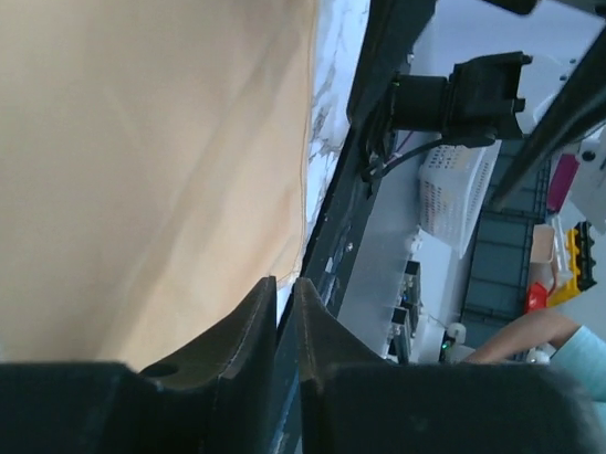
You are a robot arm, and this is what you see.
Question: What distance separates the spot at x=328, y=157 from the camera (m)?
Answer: 0.368

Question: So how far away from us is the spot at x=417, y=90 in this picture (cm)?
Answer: 47.4

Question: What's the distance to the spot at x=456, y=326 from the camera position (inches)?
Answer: 43.8

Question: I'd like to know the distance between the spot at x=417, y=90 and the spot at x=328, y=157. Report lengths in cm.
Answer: 17.4

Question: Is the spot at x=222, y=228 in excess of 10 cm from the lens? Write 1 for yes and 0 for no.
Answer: 1

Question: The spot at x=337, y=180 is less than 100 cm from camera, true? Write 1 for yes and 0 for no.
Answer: 1

